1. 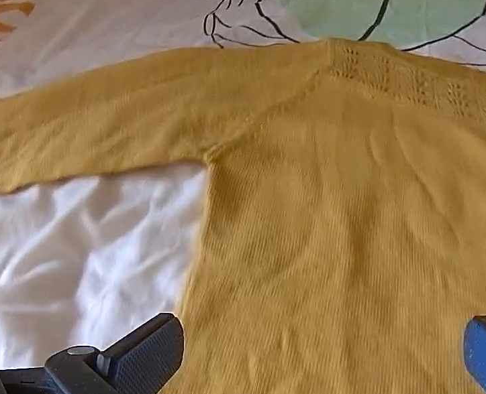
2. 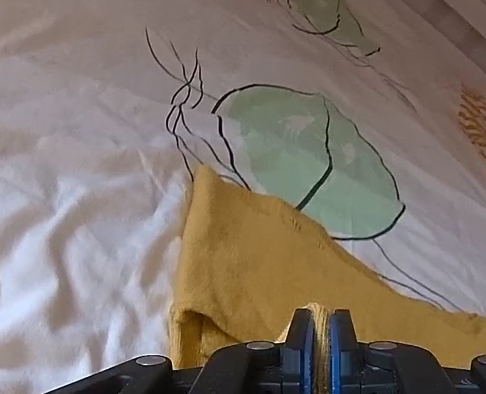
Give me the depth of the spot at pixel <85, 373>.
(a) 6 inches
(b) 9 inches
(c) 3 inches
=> b
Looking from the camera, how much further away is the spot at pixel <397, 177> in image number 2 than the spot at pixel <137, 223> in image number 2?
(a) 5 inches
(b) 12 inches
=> b
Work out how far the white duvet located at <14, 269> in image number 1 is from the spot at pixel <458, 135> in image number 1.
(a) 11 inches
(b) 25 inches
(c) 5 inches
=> a
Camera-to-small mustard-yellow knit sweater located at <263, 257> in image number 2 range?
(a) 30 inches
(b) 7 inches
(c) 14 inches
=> c
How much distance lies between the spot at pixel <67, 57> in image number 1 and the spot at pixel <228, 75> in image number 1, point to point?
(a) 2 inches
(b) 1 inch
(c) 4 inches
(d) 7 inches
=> d
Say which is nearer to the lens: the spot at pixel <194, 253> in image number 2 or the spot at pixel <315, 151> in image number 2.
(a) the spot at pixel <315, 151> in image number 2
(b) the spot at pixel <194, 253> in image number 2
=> b
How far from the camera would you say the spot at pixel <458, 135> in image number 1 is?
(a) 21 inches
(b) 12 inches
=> b
